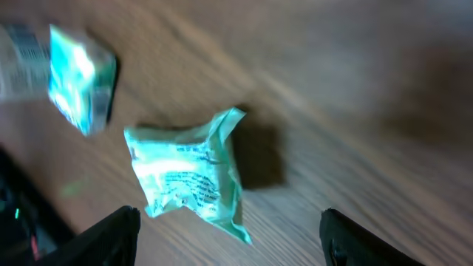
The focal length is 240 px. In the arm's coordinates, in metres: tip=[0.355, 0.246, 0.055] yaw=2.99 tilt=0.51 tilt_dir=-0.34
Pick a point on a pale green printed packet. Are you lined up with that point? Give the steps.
Pale green printed packet: pixel (182, 161)
Spot straight below the gripper: (284, 158)
Offset right in the image ≈ -0.052 m
Offset up in the image ≈ 0.001 m
Image right, in the arm's axes = (cos(yaw), sin(yaw)) = (cos(2.99), sin(2.99)) = (-0.989, 0.151)
Image up, in the arm's axes = (-sin(yaw), cos(yaw)) = (-0.151, -0.989)
Move = offset right × image right + offset up × image up = -0.052 × (-0.989, 0.151) + 0.001 × (-0.151, -0.989) = (0.051, -0.009) m
Goal = tip + move = (0.355, 0.246) + (0.051, -0.009) = (0.406, 0.237) m
Length of the move = √(0.051² + (-0.009)²) = 0.052 m
Lined up (within 0.02 m)? 0.052 ≥ 0.02, so no
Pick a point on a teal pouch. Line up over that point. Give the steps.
Teal pouch: pixel (83, 62)
Spot straight below the gripper: (284, 158)
Offset right in the image ≈ -0.150 m
Offset up in the image ≈ 0.055 m
Image right, in the arm's axes = (cos(yaw), sin(yaw)) = (cos(2.99), sin(2.99)) = (-0.989, 0.151)
Image up, in the arm's axes = (-sin(yaw), cos(yaw)) = (-0.151, -0.989)
Move = offset right × image right + offset up × image up = -0.150 × (-0.989, 0.151) + 0.055 × (-0.151, -0.989) = (0.140, -0.077) m
Goal = tip + move = (0.355, 0.246) + (0.140, -0.077) = (0.495, 0.169) m
Length of the move = √(0.140² + (-0.077)²) = 0.160 m
Lined up before the move (within 0.02 m)? 0.160 ≥ 0.02, so no
